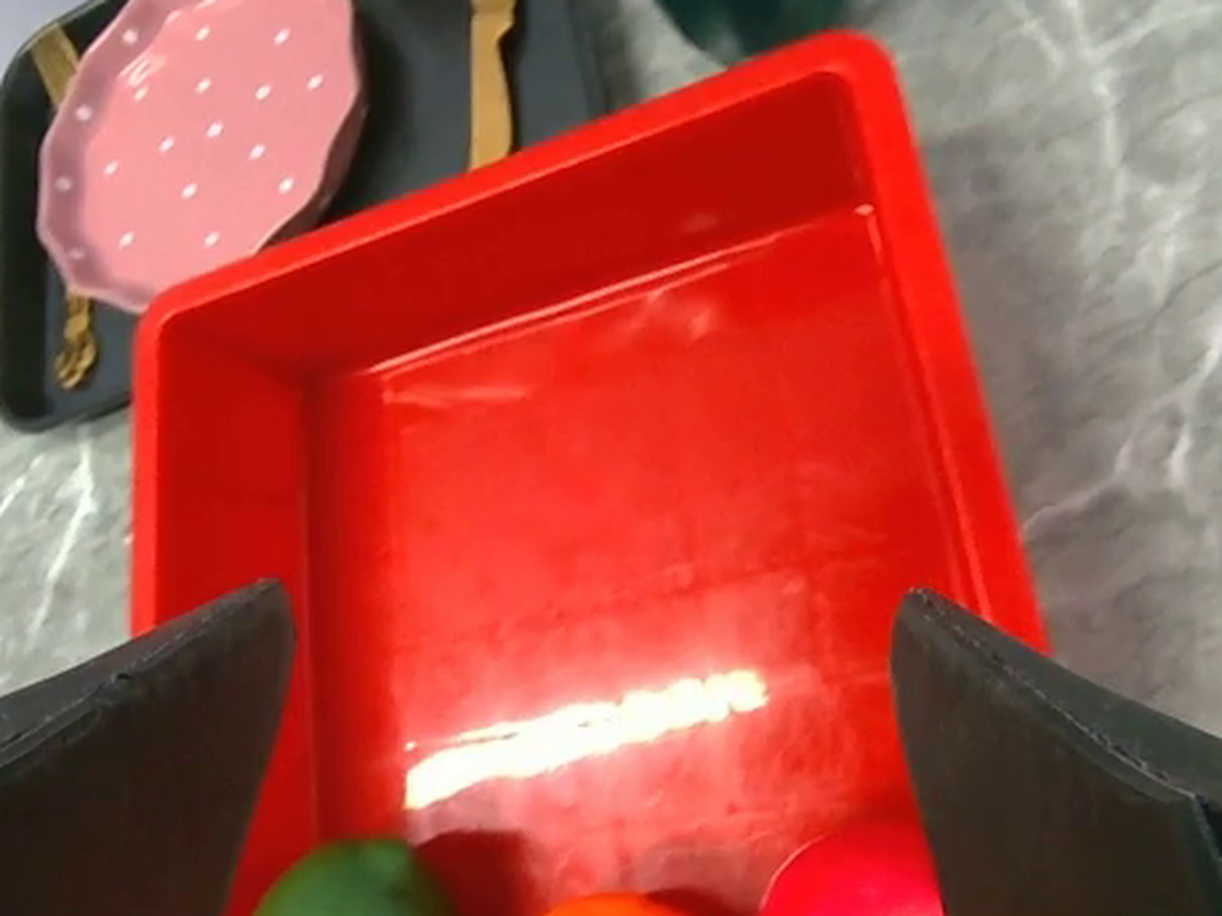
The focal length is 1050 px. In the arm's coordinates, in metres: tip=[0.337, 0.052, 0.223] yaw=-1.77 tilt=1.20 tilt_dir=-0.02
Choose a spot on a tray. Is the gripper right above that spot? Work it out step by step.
Tray: at (626, 488)
Spot straight below the gripper: (880, 709)
Offset right in the image ≈ -0.087 m
Offset up in the image ≈ 0.081 m
Image right, in the arm's axes = (cos(yaw), sin(yaw)) = (cos(-1.77), sin(-1.77)) = (-0.198, -0.980)
Image up, in the arm's axes = (-sin(yaw), cos(yaw)) = (0.980, -0.198)
Move = offset right × image right + offset up × image up = -0.087 × (-0.198, -0.980) + 0.081 × (0.980, -0.198) = (0.097, 0.069) m
Goal = tip + move = (0.337, 0.052) + (0.097, 0.069) = (0.434, 0.121) m
Length of the move = √(0.097² + 0.069²) = 0.119 m
Lined up (within 0.02 m)? 0.119 ≥ 0.02, so no
